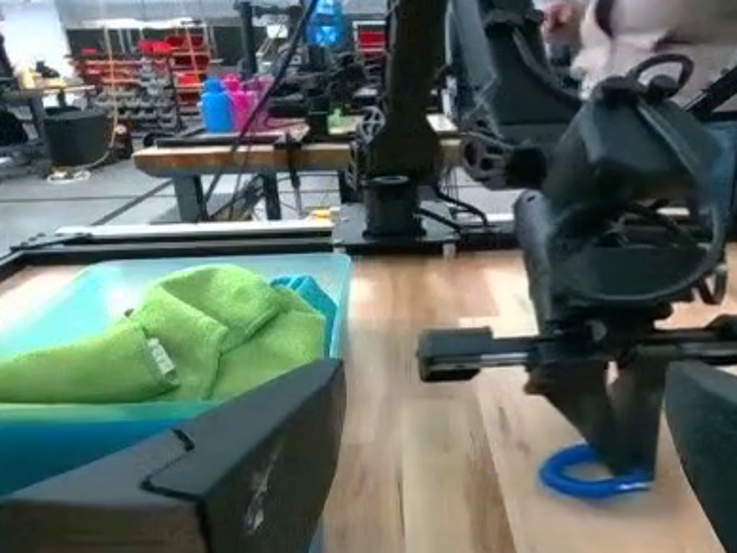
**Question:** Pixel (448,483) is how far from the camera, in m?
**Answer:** 0.314

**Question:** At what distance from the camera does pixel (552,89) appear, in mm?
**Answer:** 388

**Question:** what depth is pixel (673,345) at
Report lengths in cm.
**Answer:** 30.4

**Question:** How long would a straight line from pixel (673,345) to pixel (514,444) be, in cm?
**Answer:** 10.4

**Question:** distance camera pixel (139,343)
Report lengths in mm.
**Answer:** 349

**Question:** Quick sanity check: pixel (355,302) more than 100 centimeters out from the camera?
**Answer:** No

